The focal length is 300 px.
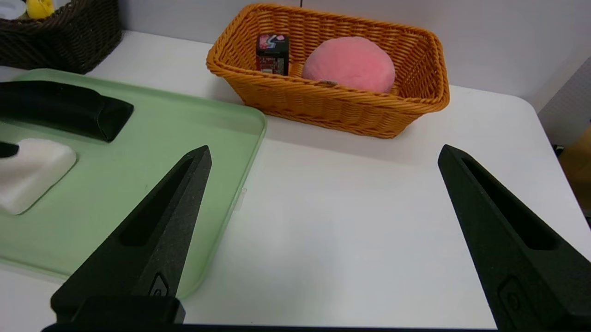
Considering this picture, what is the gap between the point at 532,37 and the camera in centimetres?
42.9

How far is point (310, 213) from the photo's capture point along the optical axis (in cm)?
33.1

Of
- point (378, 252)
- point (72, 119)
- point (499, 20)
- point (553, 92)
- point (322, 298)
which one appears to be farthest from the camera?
point (553, 92)

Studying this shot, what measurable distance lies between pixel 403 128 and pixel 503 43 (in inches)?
8.80

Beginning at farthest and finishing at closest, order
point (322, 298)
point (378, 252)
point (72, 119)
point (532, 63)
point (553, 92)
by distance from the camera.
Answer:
point (553, 92) > point (532, 63) > point (72, 119) > point (378, 252) > point (322, 298)

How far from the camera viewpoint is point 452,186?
115 millimetres

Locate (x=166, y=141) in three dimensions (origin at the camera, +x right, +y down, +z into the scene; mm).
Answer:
(-168, -37, 384)

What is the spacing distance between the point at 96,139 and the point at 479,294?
0.47 metres

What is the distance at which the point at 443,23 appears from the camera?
1.439ft

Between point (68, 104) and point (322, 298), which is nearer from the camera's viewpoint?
point (322, 298)

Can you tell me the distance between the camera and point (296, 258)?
296mm

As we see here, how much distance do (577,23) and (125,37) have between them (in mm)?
712

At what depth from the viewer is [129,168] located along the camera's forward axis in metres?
0.35

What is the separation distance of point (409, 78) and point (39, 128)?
20.22 inches

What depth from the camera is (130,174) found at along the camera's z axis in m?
0.35

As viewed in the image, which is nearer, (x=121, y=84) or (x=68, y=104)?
(x=68, y=104)

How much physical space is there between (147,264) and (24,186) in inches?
13.11

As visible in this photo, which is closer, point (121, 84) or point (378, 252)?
point (378, 252)

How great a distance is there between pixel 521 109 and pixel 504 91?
4.1 cm

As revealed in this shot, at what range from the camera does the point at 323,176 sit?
1.204 feet

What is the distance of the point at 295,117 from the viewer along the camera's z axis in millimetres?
416

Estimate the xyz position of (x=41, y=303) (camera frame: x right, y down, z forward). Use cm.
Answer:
(-22.0, 11.5, 25.7)

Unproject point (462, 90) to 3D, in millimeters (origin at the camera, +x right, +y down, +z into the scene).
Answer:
(278, -135, 502)
